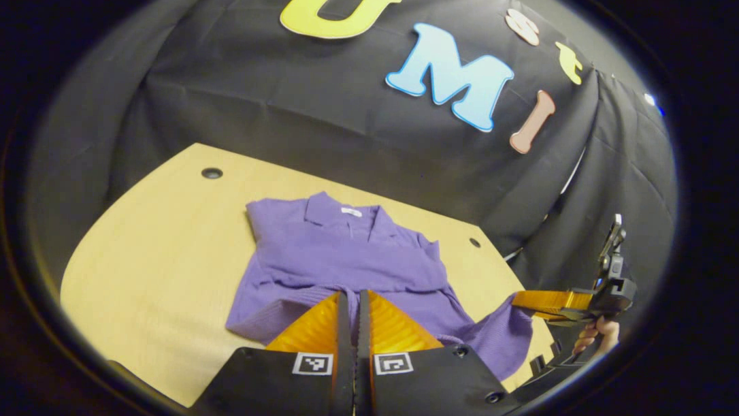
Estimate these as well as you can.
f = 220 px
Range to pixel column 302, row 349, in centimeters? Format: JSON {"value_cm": 7.5}
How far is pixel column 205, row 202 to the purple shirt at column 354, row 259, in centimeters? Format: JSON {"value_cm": 35.5}
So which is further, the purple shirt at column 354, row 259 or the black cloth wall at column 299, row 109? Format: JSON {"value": "black cloth wall"}
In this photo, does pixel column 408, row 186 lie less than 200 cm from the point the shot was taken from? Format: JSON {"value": true}
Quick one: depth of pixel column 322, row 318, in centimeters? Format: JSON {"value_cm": 10.4}
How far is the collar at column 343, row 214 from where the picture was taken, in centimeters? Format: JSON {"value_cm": 55.3}
